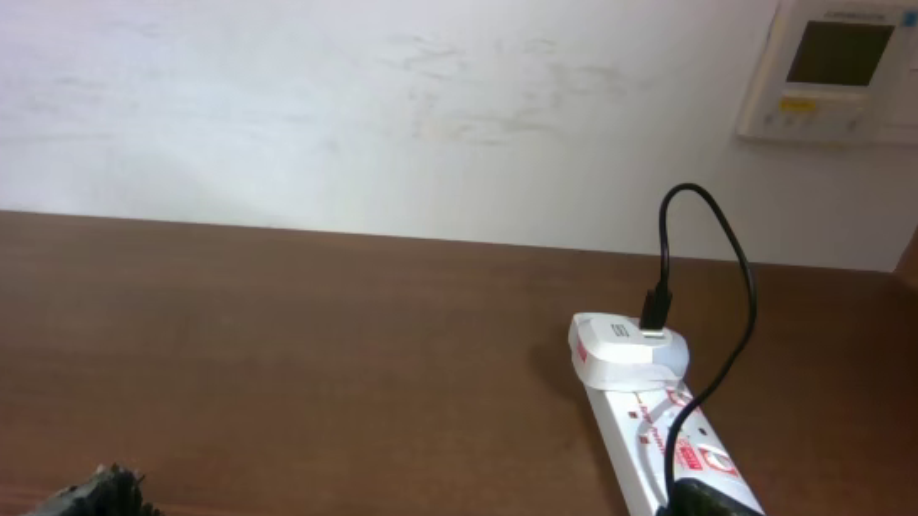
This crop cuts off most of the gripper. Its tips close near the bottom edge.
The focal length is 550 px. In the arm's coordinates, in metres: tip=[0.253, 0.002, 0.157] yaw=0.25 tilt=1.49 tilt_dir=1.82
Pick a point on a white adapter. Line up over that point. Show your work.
White adapter: pixel (631, 363)
Where the gripper would land: below the image
Offset right in the image ~ 0.148 m
Offset up in the image ~ 0.220 m
Image right, in the arm's axes = (cos(yaw), sin(yaw)) = (cos(0.25), sin(0.25)) = (0.969, 0.247)
Image up, in the arm's axes = (-sin(yaw), cos(yaw)) = (-0.247, 0.969)
Move = offset right * image right + offset up * image up = 0.148 * (0.969, 0.247) + 0.220 * (-0.247, 0.969) = (0.089, 0.250) m
Goal = tip + move = (0.253, 0.002) + (0.089, 0.250) = (0.342, 0.252) m
Length of the move = sqrt(0.089**2 + 0.250**2) = 0.265 m
Lined up already (within 0.02 m)? 0.265 >= 0.02, so no
